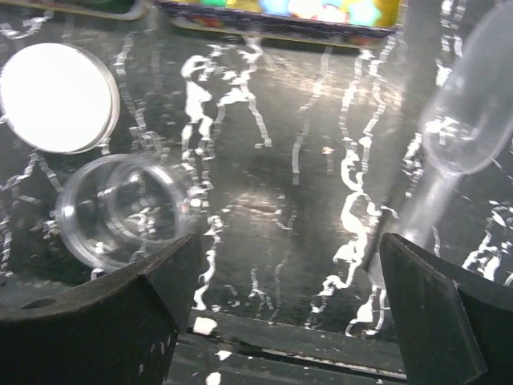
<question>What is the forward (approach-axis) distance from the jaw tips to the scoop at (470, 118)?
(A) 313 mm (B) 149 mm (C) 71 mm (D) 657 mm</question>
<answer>B</answer>
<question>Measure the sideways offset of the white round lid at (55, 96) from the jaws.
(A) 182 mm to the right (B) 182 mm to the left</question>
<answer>B</answer>
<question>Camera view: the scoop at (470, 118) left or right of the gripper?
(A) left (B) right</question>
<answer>B</answer>
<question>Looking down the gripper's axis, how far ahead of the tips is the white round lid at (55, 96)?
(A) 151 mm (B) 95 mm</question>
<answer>A</answer>
